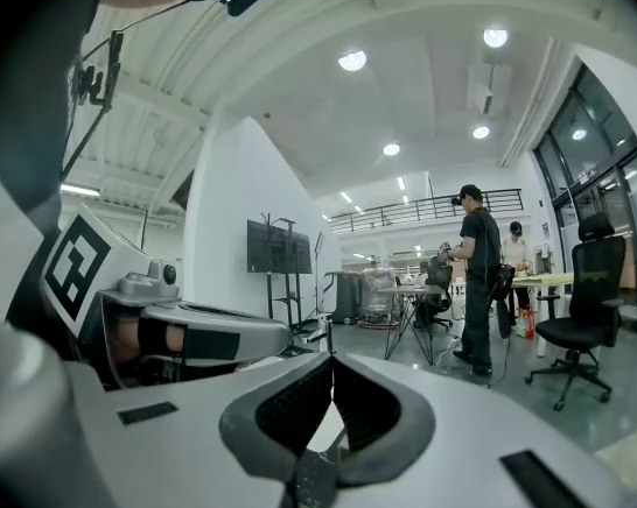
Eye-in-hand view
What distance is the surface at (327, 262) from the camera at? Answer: Around 379.3 centimeters.
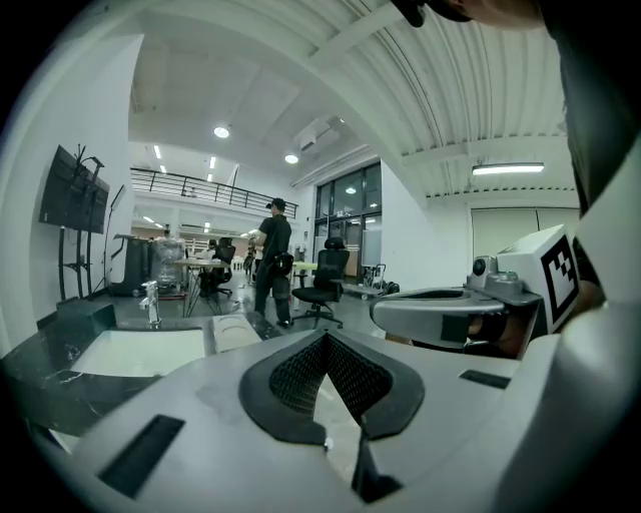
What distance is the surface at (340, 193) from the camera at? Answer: Around 562.2 centimeters.
